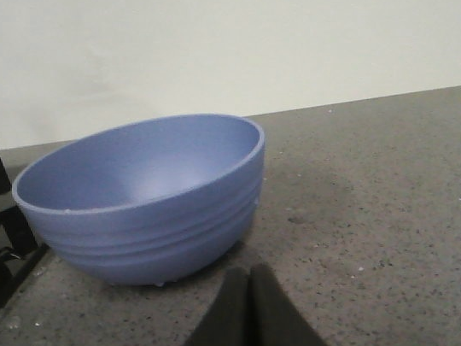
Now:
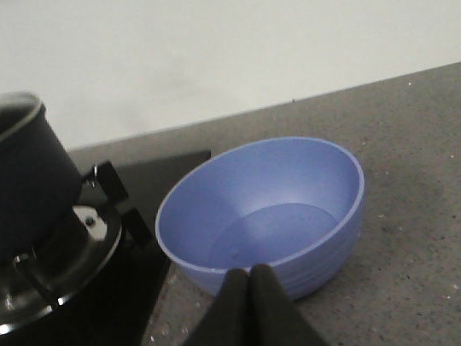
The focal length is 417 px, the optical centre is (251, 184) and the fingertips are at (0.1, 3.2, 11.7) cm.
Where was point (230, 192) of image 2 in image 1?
[122, 173]
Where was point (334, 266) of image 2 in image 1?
[219, 231]
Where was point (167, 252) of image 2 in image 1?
[22, 202]
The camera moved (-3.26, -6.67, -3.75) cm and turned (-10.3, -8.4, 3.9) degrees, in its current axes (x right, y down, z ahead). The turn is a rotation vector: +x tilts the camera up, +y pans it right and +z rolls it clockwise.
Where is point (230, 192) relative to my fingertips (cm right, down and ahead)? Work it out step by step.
In image 1: (122, 173)
Lens distortion: small
Without the rotation = (122, 173) rotated by (10.3, 8.4, -3.9) degrees = (182, 105)
Parallax in y = 105 − 192 = -87 px
Pixels from centre = 105 − 184 = -79 px
Depth = (focal length × move down − pixels from centre × move ahead) ÷ parallax = (417 × (-6.67) − (-79) × (-3.75)) ÷ (-87) = (-2781.39 − 296.25) ÷ (-87) = -3077.64 ÷ (-87) = 35.4 cm
Right of the camera = (x − centre x) × depth ÷ focal length = (230 − 251) × 35.4 ÷ 417 = -1.8 cm
Down from the camera = (y − centre y) × depth ÷ focal length = (192 − 184) × 35.4 ÷ 417 = 0.7 cm
Offset = (right, down, depth) − fingertips = (-1.8, 0.7, 35.4) − (0.1, 3.2, 11.7) = (-1.9, -2.5, 23.7) cm
Between the fingers? no
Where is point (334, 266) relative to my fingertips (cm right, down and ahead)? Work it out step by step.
In image 1: (219, 231)
Lens distortion: small
Without the rotation = (219, 231) rotated by (10.3, 8.4, -3.9) degrees = (281, 156)
Parallax in y = 156 − 266 = -110 px
Pixels from centre = 156 − 184 = -28 px
Depth = (focal length × move down − pixels from centre × move ahead) ÷ parallax = (417 × (-6.67) − (-28) × (-3.75)) ÷ (-110) = (-2781.39 − 105) ÷ (-110) = -2886.39 ÷ (-110) = 26.2 cm
Right of the camera = (x − centre x) × depth ÷ focal length = (334 − 251) × 26.2 ÷ 417 = 5.2 cm
Down from the camera = (y − centre y) × depth ÷ focal length = (266 − 184) × 26.2 ÷ 417 = 5.2 cm
Offset = (right, down, depth) − fingertips = (5.2, 5.2, 26.2) − (0.1, 3.2, 11.7) = (5.1, 2.0, 14.5) cm
Between the fingers? no
